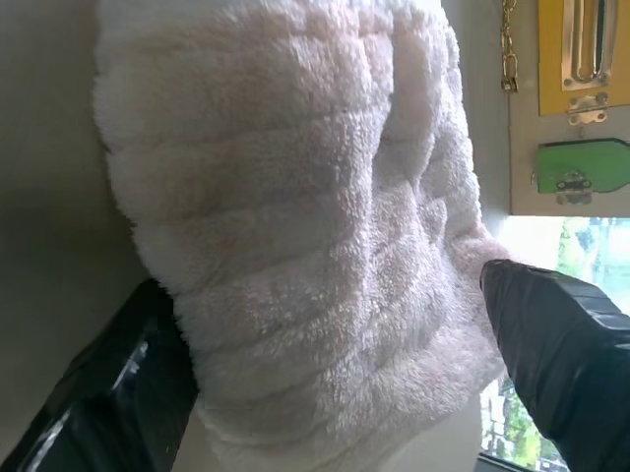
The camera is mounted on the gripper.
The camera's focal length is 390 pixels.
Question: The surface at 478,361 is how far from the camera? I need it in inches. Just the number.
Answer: 4.6

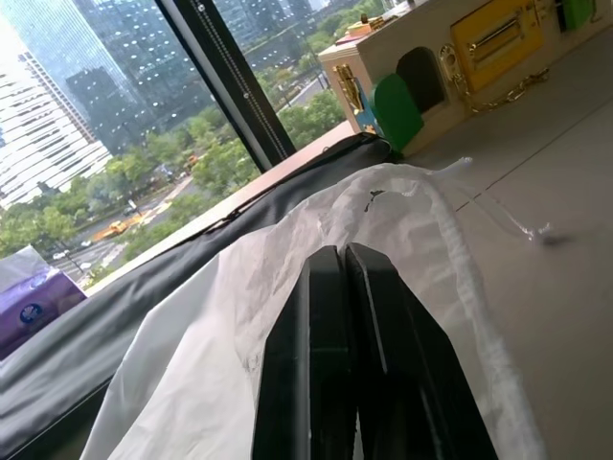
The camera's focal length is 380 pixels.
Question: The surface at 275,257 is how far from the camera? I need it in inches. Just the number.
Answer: 5.7

